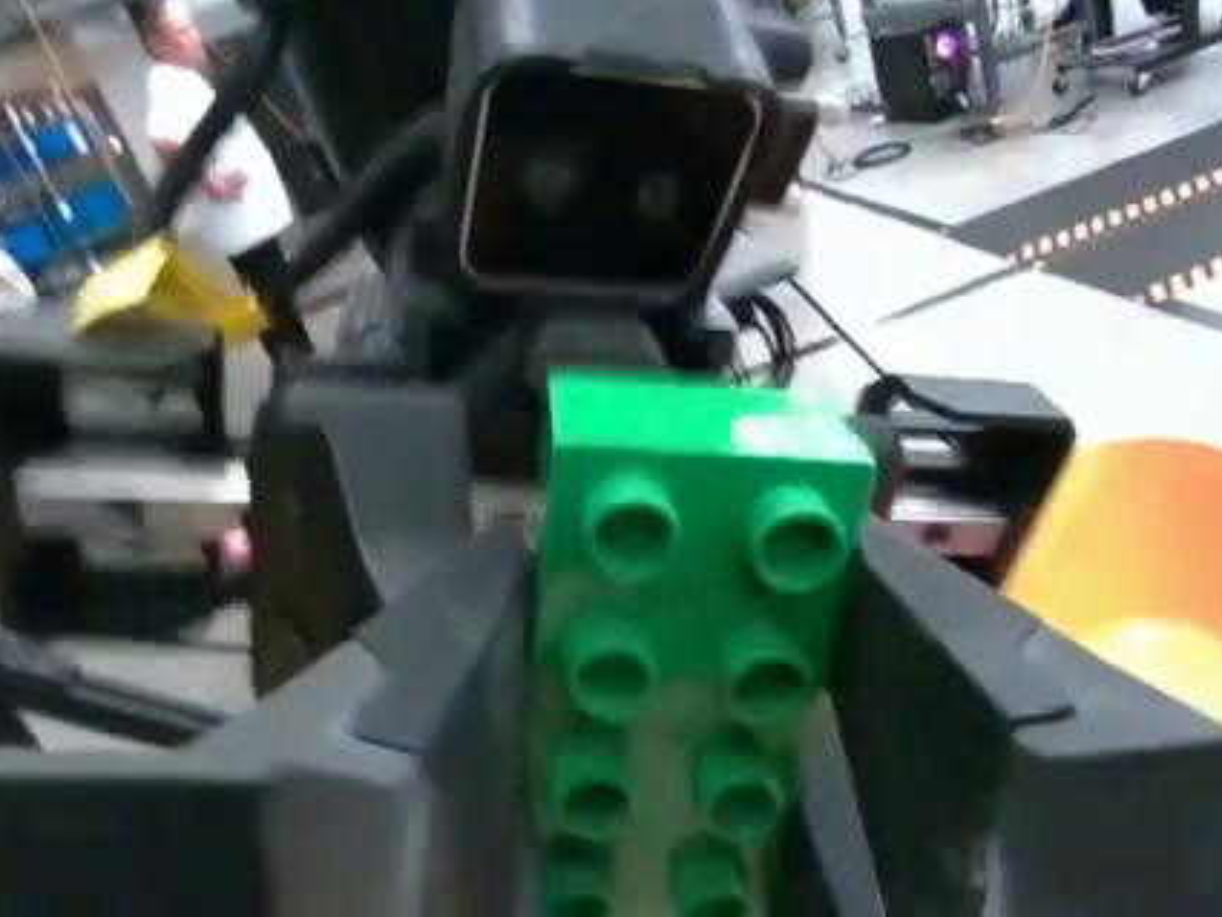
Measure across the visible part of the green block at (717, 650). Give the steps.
True size: about 2.8 cm
Edges: (533, 640), (825, 656)
Apparent size = sqrt((825 - 533)^2 + (656 - 640)^2) = 292 px
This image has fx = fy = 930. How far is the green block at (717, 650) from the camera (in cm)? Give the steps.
Depth = focal length * true size / apparent size = 930 * 2.8 / 292 = 8.9 cm
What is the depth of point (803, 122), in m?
0.149
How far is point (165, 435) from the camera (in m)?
0.153
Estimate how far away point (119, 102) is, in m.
4.475
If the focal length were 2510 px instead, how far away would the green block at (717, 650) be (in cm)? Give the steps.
Depth = focal length * true size / apparent size = 2510 * 2.8 / 292 = 24.1 cm
